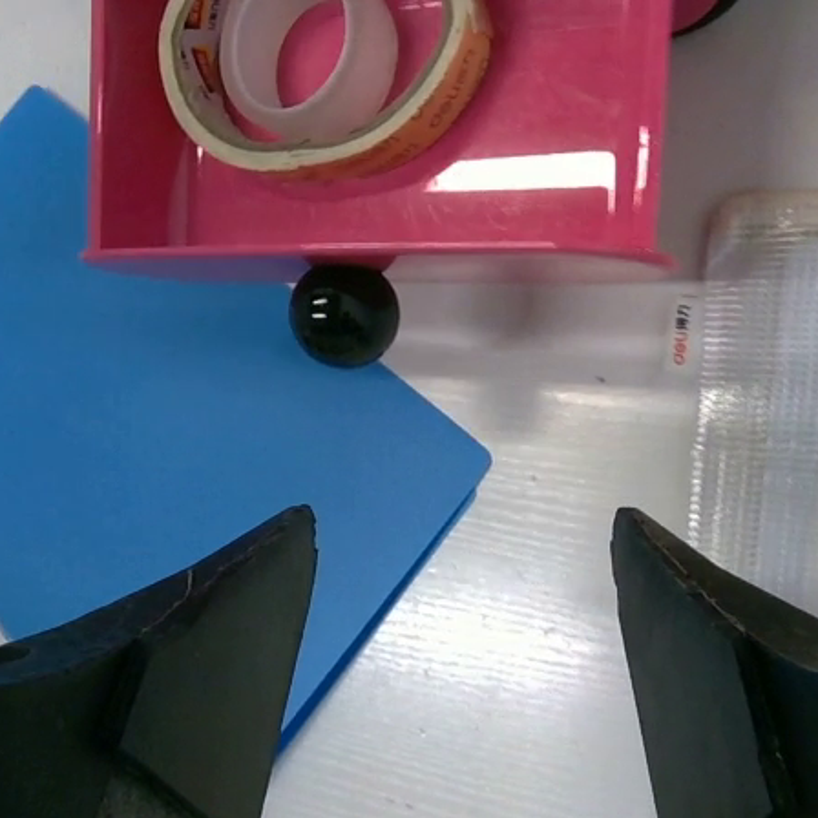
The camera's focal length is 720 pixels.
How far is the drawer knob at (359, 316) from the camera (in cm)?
19.5
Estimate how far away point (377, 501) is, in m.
0.272
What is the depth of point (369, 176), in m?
0.212
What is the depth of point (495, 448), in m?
0.260
